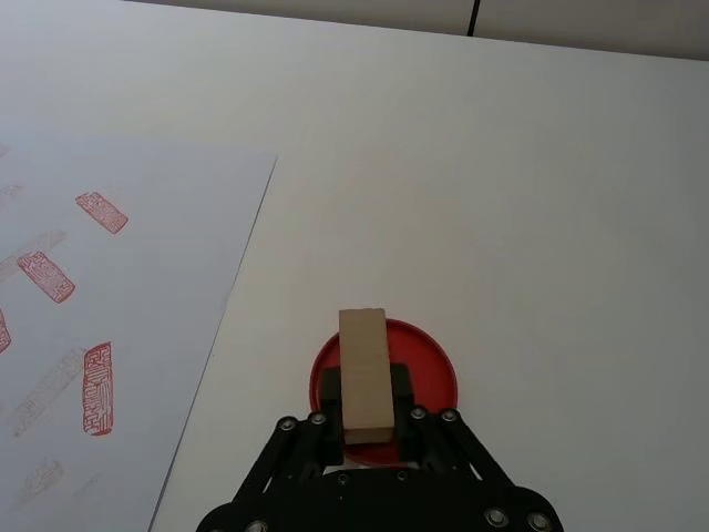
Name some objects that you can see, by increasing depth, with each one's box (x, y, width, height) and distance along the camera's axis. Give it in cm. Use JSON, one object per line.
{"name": "red round dish", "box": [309, 318, 149, 148], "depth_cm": 19.6}
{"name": "white paper sheet", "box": [0, 127, 275, 405], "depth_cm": 23.3}

